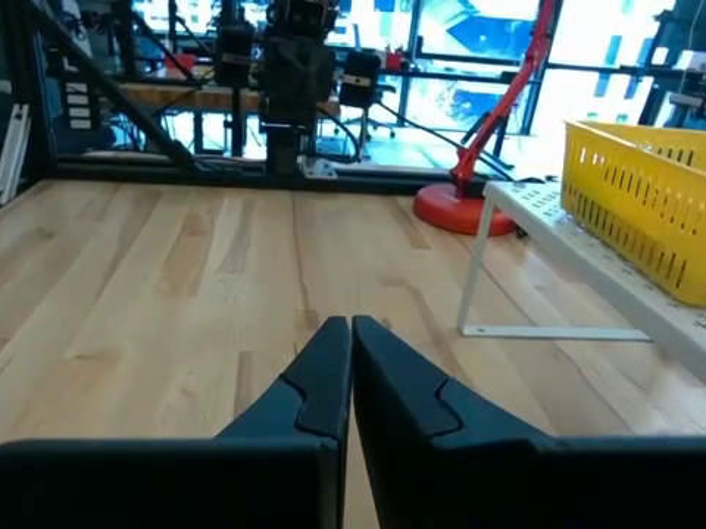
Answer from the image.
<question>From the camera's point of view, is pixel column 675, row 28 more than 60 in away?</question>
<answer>Yes.</answer>
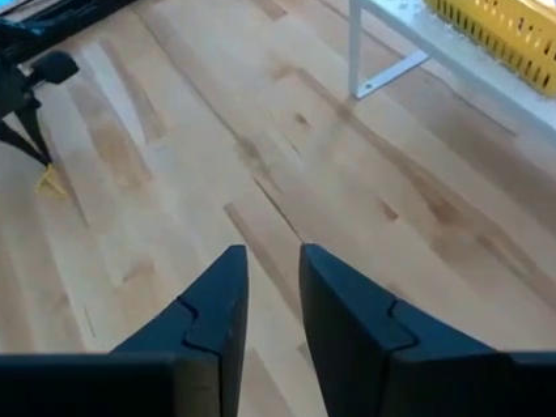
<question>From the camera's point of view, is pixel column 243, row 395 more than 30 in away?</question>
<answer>No.</answer>
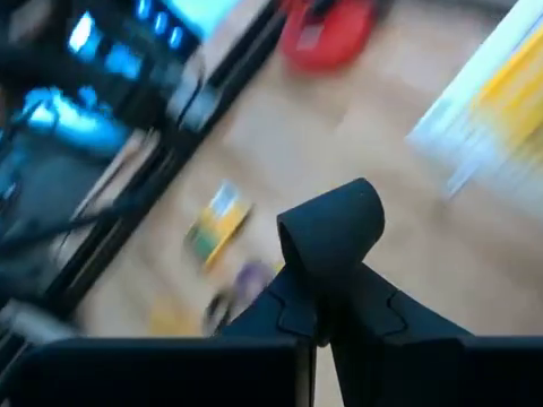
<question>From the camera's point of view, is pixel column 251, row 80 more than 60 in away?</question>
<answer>No.</answer>
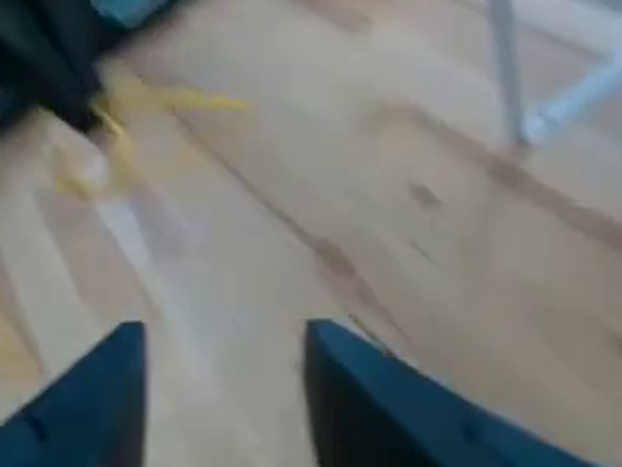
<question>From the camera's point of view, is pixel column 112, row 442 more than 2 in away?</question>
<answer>Yes.</answer>
